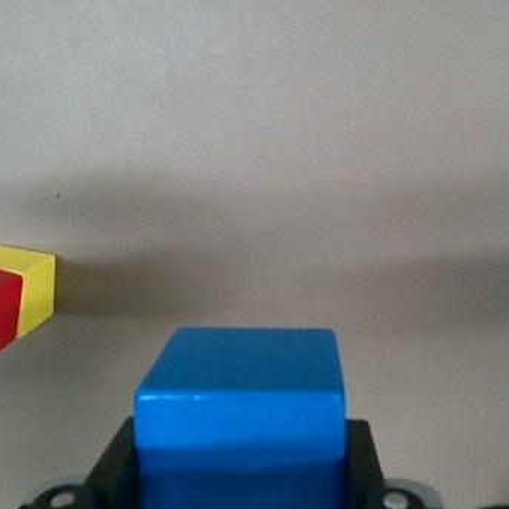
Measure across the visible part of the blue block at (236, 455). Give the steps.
Real size ~ 4.8 cm
Opposite edges: (138, 455), (345, 455)
Size in pixels = 345 - 138 = 207 px
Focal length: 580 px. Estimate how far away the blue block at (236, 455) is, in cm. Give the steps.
Distance from the camera = focal length * real size / size in pixels = 580 * 4.8 / 207 = 13.4 cm
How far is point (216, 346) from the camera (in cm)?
15.9
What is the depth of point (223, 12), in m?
0.389
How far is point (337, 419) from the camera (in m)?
0.131
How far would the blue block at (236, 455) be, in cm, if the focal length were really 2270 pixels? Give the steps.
Distance from the camera = focal length * real size / size in pixels = 2270 * 4.8 / 207 = 52.6 cm
